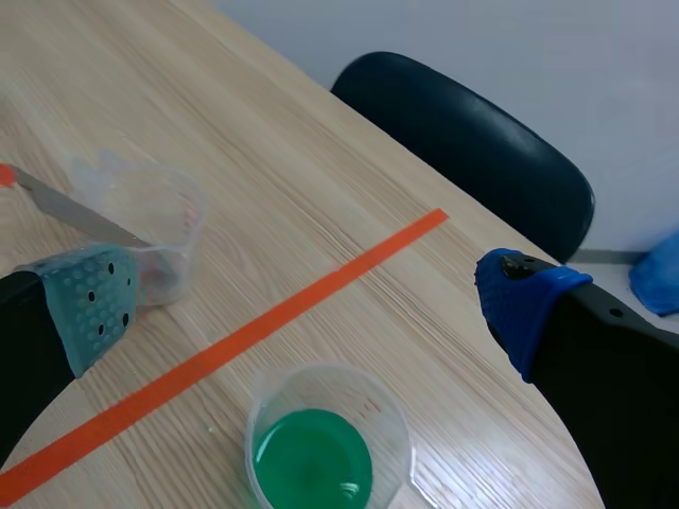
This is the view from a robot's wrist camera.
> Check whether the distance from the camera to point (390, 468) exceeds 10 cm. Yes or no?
yes
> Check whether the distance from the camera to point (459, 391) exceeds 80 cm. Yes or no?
no
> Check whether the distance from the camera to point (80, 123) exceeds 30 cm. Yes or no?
yes
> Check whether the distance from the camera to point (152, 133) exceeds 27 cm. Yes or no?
yes
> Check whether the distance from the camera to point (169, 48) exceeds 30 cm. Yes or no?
yes
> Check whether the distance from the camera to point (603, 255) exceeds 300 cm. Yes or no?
no
